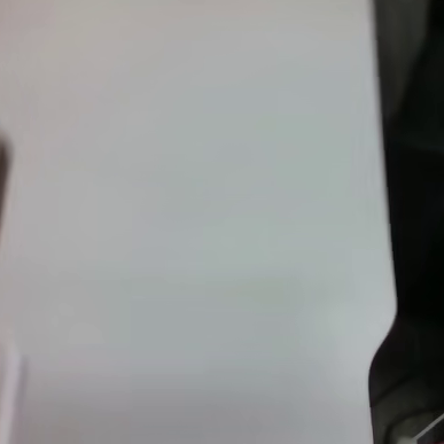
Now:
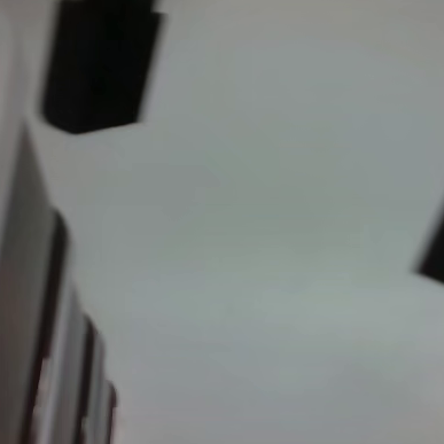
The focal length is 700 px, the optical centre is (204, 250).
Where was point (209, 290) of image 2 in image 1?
[40, 231]
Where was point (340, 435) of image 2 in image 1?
[146, 345]
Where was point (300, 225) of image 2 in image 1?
[126, 172]
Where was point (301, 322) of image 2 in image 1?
[120, 254]
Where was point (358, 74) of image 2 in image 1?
[189, 38]
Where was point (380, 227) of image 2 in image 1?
[197, 170]
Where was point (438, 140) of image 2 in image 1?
[256, 93]
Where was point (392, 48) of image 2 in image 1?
[222, 14]
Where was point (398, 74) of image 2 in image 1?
[225, 36]
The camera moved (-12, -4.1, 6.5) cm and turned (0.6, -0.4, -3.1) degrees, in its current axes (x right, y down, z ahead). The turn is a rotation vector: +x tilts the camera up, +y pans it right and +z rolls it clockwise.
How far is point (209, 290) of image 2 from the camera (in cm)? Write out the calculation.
Same point in image 1: (40, 231)
Lens distortion: small
Corrected for the turn = (40, 231) rotated by (-0.6, 0.4, 3.1) degrees = (46, 230)
Shift in x = 46 - 209 = -163 px
Pixels from centre = 46 - 204 = -158 px
Depth = (focal length * move right - pixels from centre * move ahead) / shift = (700 * (-12) - (-158) * 6.5) / (-163) = (-8400 - (-1027)) / (-163) = -7373 / (-163) = 45.2 cm
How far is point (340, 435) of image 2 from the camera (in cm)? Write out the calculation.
Same point in image 1: (146, 345)
Lens distortion: small
Corrected for the turn = (146, 345) rotated by (-0.6, 0.4, 3.1) degrees = (146, 349)
Shift in x = 146 - 340 = -194 px
Pixels from centre = 146 - 204 = -58 px
Depth = (focal length * move right - pixels from centre * move ahead) / shift = (700 * (-12) - (-58) * 6.5) / (-194) = (-8400 - (-377)) / (-194) = -8023 / (-194) = 41.4 cm
